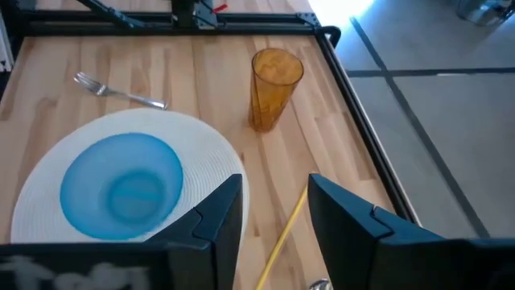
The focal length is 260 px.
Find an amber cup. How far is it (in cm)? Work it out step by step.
Pixel: (278, 68)
Opposite edges: (274, 126), (278, 49)
Span in pixels = √((278 − 274)² + (126 − 49)²) = 77 px
Actual span ≈ 15.2 cm
Depth = focal length × actual span ÷ span in pixels = 260 × 15.2 ÷ 77 = 51.3 cm
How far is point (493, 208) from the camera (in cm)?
156.1
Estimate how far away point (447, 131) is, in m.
1.82
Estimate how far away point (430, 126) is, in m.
1.82
